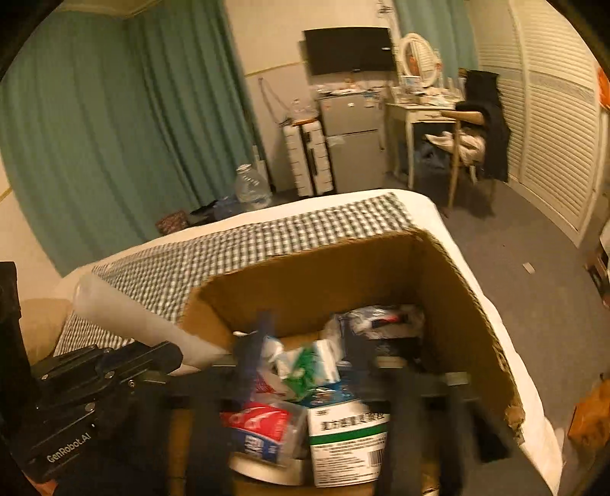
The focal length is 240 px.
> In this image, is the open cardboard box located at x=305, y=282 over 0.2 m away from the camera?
Yes
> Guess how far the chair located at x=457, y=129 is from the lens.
About 1.00 m
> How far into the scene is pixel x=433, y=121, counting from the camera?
About 1.33 m
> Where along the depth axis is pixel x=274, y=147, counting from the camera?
About 1.89 m
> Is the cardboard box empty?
No, there are several items inside it.
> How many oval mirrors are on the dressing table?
One mirror.
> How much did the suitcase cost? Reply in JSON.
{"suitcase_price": null, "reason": "The price can't be told from the photo."}
